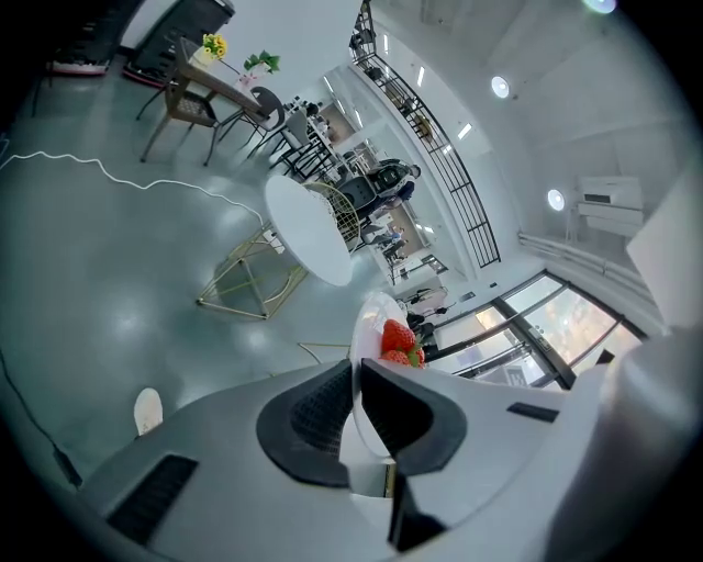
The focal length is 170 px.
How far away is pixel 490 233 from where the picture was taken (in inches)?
170.97

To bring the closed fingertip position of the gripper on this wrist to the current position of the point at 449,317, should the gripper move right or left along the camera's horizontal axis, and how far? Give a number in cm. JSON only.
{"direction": "right", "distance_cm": 271.7}

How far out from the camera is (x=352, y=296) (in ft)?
8.044

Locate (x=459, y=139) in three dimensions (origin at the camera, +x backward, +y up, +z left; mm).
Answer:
(-3575, 4176, -3136)

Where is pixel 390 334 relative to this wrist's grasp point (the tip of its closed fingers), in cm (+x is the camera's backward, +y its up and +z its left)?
(-3.2, 0.5, -2.4)

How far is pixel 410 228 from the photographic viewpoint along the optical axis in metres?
6.121

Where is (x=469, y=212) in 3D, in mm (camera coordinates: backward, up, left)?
(-4310, 2072, -3535)

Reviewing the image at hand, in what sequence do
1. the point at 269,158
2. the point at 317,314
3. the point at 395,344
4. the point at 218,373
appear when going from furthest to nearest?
the point at 269,158
the point at 317,314
the point at 218,373
the point at 395,344

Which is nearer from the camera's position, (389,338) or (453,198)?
(389,338)

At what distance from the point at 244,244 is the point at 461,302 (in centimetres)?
507.3

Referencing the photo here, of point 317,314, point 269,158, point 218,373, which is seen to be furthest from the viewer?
point 269,158

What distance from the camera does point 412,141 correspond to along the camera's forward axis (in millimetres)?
3745

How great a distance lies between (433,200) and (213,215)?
5.103 metres

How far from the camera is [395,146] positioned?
4.089 meters

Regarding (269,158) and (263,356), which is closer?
(263,356)

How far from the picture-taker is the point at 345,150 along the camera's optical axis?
13.745ft

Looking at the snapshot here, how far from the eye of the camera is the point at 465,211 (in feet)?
14.178

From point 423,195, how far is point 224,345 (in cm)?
570.6

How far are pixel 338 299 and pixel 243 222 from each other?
133.4 centimetres

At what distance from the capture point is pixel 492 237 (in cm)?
434.3

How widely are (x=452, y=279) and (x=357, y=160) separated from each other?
5036 millimetres

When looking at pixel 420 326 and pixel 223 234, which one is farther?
pixel 420 326

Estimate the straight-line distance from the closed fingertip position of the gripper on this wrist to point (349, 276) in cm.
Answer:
61.6

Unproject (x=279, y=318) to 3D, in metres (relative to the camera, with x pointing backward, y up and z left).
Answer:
(-1.082, -0.273, 0.519)

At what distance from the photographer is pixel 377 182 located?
1.660 metres

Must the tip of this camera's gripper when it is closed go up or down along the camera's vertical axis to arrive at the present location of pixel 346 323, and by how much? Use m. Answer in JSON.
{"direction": "down", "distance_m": 0.468}

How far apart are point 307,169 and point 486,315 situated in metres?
5.554
